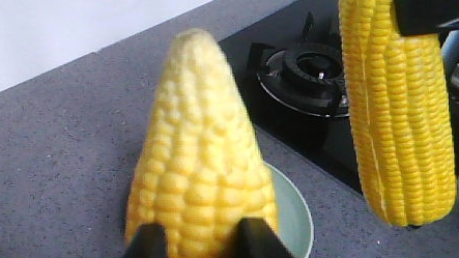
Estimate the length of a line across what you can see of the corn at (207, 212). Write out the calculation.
Actual size ≈ 3.5 cm
Opposite edges: (127, 212), (276, 212)
Apparent size = 276 − 127 = 149 px
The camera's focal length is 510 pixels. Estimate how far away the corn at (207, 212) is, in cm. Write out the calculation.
Depth = focal length × actual size ÷ apparent size = 510 × 3.5 ÷ 149 = 12.0 cm
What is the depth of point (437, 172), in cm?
27.8
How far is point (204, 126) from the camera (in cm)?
11.4
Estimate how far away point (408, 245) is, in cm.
56.1
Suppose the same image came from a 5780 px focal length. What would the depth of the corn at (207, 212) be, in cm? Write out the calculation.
Depth = focal length × actual size ÷ apparent size = 5780 × 3.5 ÷ 149 = 135.8 cm
